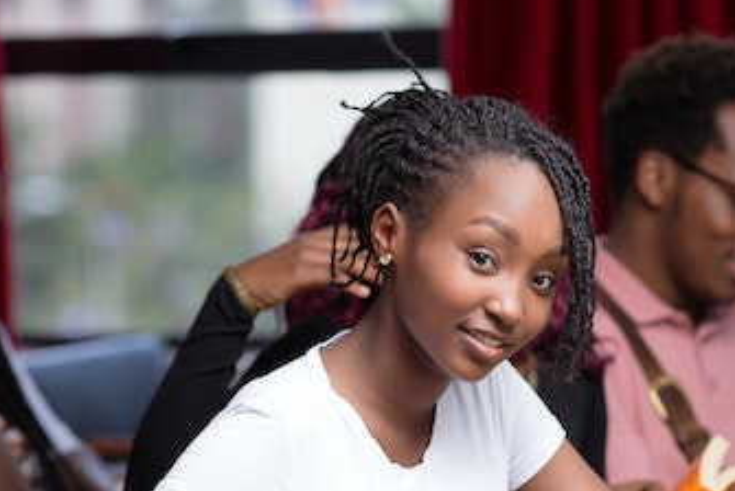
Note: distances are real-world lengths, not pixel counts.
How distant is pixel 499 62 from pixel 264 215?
1157 millimetres

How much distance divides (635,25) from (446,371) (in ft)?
14.2

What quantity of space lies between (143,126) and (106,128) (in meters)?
0.11

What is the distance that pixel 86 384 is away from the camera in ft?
25.9

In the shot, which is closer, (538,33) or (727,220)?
(727,220)

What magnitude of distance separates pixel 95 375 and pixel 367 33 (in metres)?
1.37

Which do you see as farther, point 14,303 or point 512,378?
point 14,303

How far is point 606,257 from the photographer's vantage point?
5.84 m

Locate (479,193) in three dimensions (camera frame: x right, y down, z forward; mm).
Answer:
(118, -54, 3957)

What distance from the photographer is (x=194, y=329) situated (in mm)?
4744

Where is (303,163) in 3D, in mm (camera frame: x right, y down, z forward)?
(-156, -201, 9198)

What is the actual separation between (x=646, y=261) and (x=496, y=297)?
2.01 m

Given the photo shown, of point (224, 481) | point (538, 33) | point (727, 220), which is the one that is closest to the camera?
point (224, 481)

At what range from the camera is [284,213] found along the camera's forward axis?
30.7ft

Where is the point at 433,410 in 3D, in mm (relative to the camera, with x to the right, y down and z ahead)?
(74, 186, 4222)

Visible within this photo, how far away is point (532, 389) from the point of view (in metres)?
4.69

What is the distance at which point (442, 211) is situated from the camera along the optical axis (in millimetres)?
3976

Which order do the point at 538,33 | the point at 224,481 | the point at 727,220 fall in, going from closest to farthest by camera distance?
the point at 224,481 → the point at 727,220 → the point at 538,33

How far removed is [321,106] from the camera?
358 inches

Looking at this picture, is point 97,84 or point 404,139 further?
point 97,84

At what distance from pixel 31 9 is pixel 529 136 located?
555cm

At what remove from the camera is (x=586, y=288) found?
4227 millimetres

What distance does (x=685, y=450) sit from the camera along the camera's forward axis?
5.57 meters
